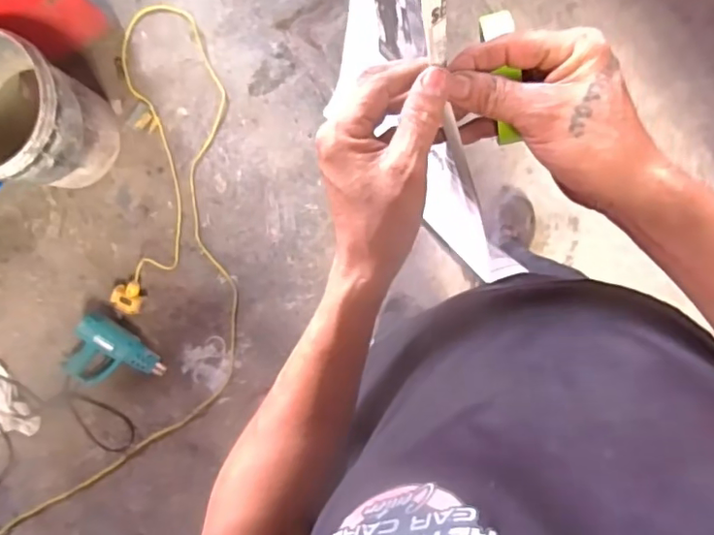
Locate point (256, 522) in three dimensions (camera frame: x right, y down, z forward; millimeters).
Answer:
(-67, 170, 363)

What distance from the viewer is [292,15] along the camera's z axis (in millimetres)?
1393

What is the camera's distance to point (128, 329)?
1.419m

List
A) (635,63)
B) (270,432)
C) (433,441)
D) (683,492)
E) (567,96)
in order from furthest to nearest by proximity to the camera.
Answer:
(635,63) > (270,432) > (567,96) > (433,441) > (683,492)

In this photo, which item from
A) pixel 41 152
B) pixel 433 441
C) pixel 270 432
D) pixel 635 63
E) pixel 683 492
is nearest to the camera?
pixel 683 492

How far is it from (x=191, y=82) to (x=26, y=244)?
0.624m

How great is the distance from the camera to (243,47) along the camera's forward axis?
1.398 m

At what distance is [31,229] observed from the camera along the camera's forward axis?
1.428m

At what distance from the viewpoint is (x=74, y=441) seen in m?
1.432

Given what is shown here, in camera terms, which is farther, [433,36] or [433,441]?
[433,36]

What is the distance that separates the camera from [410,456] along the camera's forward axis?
282 mm

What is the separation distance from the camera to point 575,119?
0.321 m

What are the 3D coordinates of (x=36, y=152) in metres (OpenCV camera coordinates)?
(-0.662, -0.237, 1.109)

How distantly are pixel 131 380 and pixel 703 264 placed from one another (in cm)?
136.3

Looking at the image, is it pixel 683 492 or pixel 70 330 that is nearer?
pixel 683 492

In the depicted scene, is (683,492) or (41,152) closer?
(683,492)

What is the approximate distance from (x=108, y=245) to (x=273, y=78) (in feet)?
2.003

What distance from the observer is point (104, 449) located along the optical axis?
4.649 feet

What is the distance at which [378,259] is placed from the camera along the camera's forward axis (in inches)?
13.83

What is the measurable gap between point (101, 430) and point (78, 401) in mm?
98

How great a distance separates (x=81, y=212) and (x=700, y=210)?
144.7 cm

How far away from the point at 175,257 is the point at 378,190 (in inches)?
46.84

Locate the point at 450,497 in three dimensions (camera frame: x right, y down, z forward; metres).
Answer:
(0.040, 0.099, 0.240)
